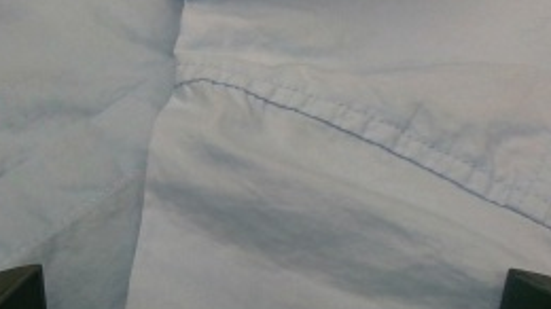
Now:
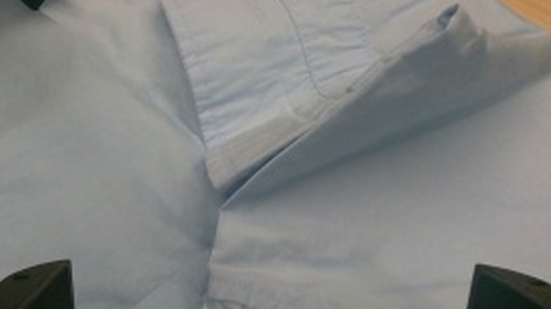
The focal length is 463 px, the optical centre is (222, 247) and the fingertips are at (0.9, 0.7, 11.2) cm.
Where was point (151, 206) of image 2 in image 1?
[115, 29]
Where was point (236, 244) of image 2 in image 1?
[205, 30]
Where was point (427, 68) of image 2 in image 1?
out of view
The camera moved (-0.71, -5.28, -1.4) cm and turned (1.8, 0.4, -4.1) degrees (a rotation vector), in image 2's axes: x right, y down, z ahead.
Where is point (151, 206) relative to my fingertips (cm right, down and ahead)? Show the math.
In image 1: (115, 29)
Lens distortion: small
Corrected for the turn = (115, 29) rotated by (-1.8, -0.4, 4.1) degrees = (128, 39)
Disparity in y = 39 - 206 = -167 px
Pixels from centre = 39 - 247 = -208 px
Depth = (focal length * move down - pixels from centre * move ahead) / disparity = (463 * (-5.28) - (-208) * (-1.4)) / (-167) = (-2444.64 - 291.2) / (-167) = -2735.84 / (-167) = 16.4 cm
Right of the camera = (x - centre x) * depth / focal length = (151 - 222) * 16.4 / 463 = -2.5 cm
Down from the camera = (y - centre y) * depth / focal length = (206 - 247) * 16.4 / 463 = -1.5 cm
From the fingertips = (right, down, depth) - fingertips = (-2.5, -1.5, 16.4) - (0.9, 0.7, 11.2) = (-3.4, -2.2, 5.2) cm
Is that point where the fingertips would close? no
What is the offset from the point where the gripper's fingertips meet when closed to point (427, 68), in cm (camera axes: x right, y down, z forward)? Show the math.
In image 1: out of view, so can't triangulate
Depth by eye ~ 13.4 cm
Right of the camera = (x - centre x) * depth / focal length = (427 - 222) * 13.4 / 463 = 5.9 cm
Down from the camera = (y - centre y) * depth / focal length = (68 - 247) * 13.4 / 463 = -5.2 cm
From the fingertips = (right, down, depth) - fingertips = (5.9, -5.2, 13.4) - (0.9, 0.7, 11.2) = (5.0, -5.9, 2.2) cm
Is that point where the fingertips would close? no
